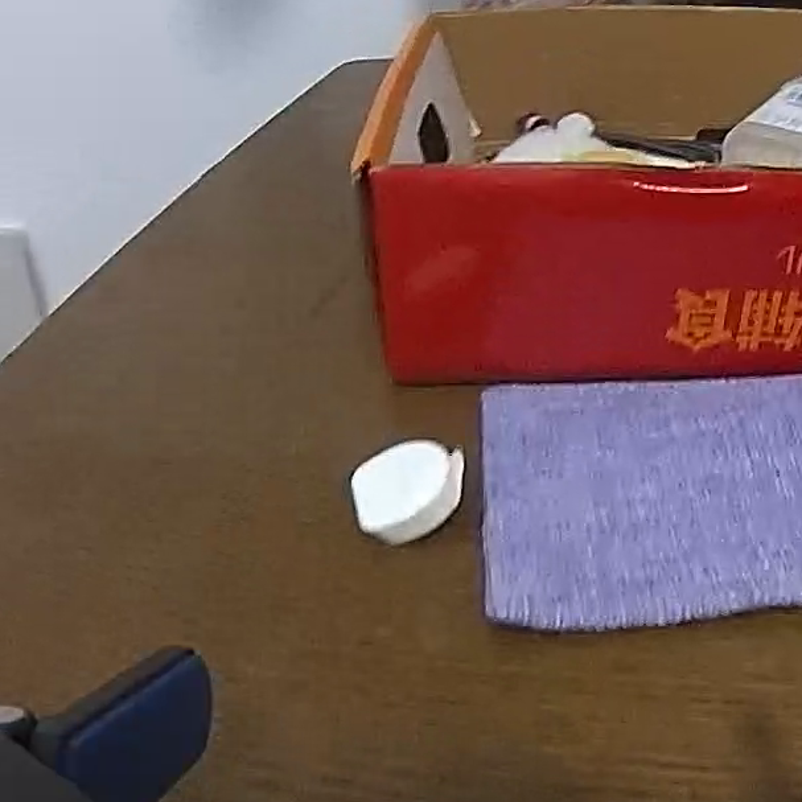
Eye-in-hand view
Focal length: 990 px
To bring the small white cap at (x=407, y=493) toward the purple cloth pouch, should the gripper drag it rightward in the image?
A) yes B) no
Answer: A)
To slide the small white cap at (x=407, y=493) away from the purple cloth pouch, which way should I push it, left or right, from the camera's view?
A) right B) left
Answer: B)
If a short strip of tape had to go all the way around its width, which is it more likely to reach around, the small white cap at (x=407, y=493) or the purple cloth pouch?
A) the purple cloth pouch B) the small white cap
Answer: B)
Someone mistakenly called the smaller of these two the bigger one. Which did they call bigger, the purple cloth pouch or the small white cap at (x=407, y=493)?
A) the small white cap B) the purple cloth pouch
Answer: A)
